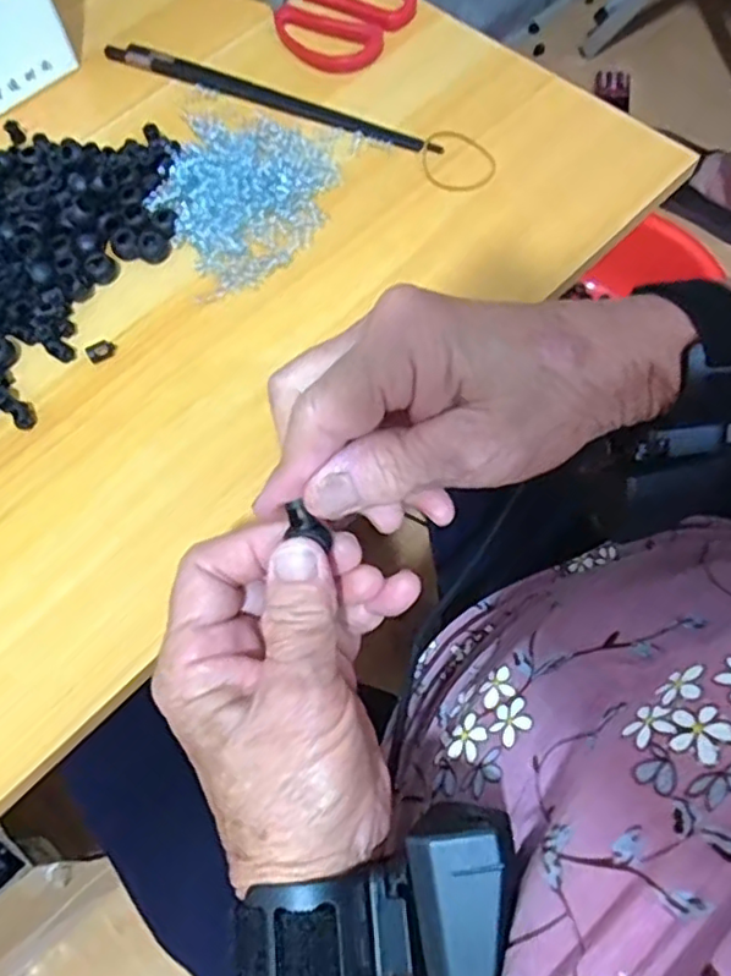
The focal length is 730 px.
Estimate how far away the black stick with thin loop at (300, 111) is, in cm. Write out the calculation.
Edge pixels: (104, 47), (494, 174)
Actual span ~ 26.8 cm
Span in pixels = sqrt((494 - 104)**2 + (174 - 47)**2) = 410 px
Depth = focal length * actual span / span in pixels = 730 * 26.8 / 410 = 47.7 cm
